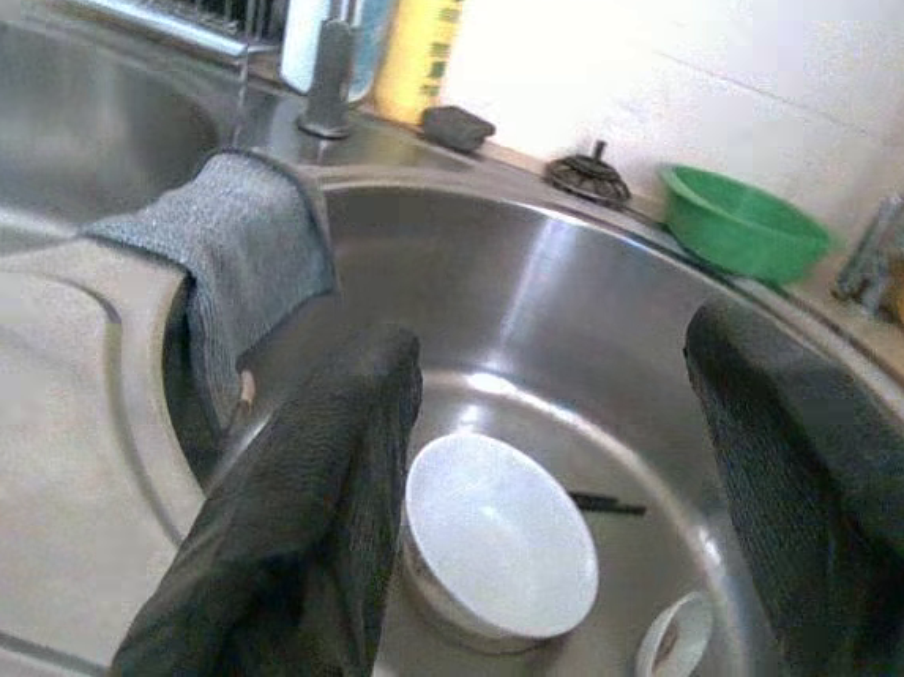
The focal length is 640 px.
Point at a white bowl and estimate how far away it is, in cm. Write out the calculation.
Location: (497, 540)
Edge pixels: (418, 452), (566, 633)
Apparent size = sqrt((566 - 418)^2 + (633 - 452)^2) = 234 px
True size: about 13.7 cm
Depth = focal length * true size / apparent size = 640 * 13.7 / 234 = 37.5 cm
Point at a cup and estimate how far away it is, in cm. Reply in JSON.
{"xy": [677, 641], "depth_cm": 37.9}
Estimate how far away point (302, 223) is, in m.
0.358
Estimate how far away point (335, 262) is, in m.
0.392
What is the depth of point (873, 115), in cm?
51.6
